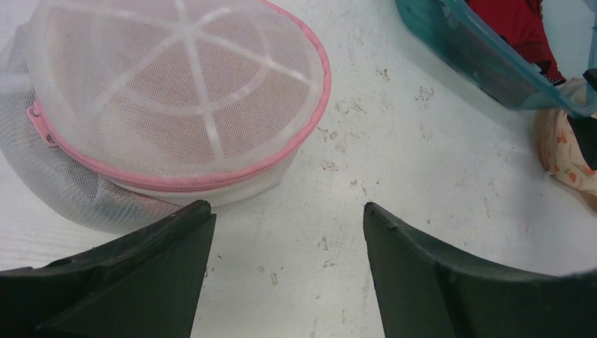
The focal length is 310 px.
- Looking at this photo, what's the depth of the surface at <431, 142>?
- About 38.7 cm.
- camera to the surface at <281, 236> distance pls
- Roughly 28.7 cm from the viewpoint.
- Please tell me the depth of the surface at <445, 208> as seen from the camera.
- Somewhere near 39.2 cm.
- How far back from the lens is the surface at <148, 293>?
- Depth: 8.6 cm.
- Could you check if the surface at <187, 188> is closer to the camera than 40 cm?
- yes
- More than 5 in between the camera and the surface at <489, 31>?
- yes
